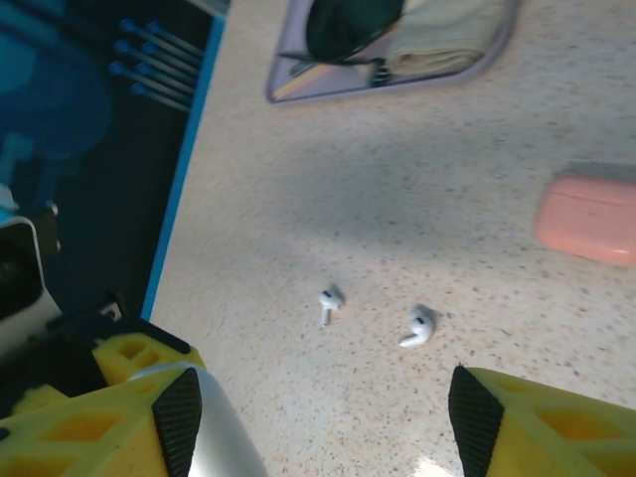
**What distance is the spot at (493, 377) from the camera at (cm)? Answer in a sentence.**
The depth of the spot at (493, 377) is 8.2 cm.

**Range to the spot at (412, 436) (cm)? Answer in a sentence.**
The spot at (412, 436) has a depth from the camera of 27.6 cm.

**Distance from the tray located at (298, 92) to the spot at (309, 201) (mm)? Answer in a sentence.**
Measured in 3D, the distance from the spot at (309, 201) to the tray located at (298, 92) is 142 mm.

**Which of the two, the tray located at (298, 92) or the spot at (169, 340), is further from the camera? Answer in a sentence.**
Of the tray located at (298, 92) and the spot at (169, 340), the more remote from the camera is the tray located at (298, 92).

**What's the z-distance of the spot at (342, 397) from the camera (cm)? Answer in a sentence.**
The distance from the camera to the spot at (342, 397) is 32.8 cm.

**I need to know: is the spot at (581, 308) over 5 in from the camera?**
Yes

